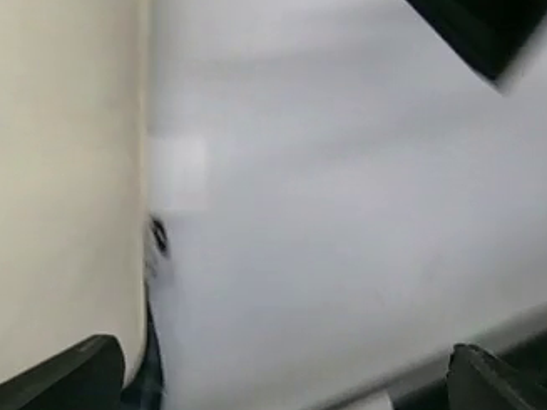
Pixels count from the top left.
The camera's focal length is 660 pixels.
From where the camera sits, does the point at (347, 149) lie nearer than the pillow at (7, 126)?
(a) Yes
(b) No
(b)
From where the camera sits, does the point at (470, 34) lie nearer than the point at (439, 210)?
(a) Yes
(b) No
(a)
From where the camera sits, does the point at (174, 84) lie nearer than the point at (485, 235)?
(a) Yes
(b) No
(a)
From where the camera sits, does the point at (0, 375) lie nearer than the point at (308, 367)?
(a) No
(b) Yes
(b)
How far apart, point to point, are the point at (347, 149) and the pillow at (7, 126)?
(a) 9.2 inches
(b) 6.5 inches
(a)
